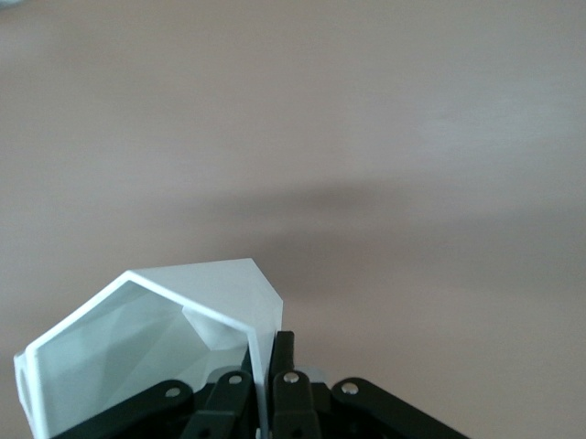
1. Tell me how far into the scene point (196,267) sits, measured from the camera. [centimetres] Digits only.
23.6
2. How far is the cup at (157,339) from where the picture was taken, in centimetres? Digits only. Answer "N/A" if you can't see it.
18.1
